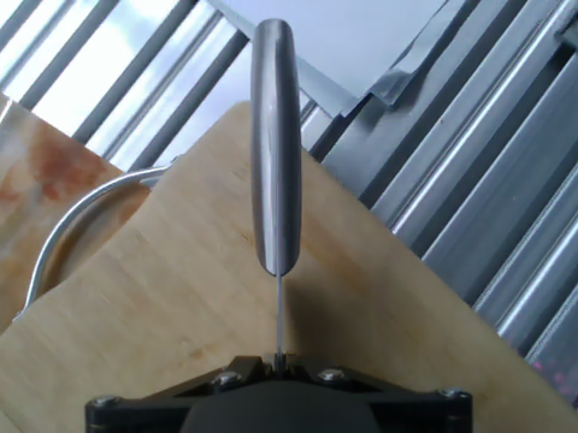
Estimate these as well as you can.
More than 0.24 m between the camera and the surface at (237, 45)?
yes
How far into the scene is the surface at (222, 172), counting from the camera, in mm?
302 mm
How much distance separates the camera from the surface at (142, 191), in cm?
31.9 cm
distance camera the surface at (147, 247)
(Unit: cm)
30.0 cm
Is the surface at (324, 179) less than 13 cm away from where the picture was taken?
no
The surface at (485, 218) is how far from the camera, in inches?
12.2 in
